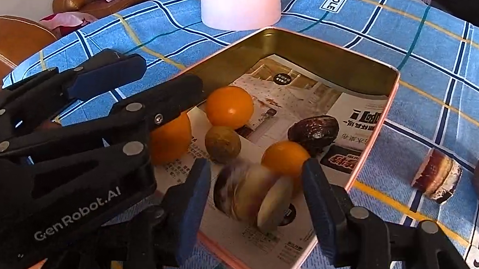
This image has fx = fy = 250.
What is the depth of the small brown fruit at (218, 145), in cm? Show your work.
Physical size: about 2.6 cm
Edges: (205, 145), (241, 145)
Size in pixels = 241 - 205 = 36 px
Depth = focal length * physical size / size in pixels = 250 * 2.6 / 36 = 18.1 cm
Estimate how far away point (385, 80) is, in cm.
20.6
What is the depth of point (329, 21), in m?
0.376
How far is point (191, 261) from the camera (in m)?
0.121
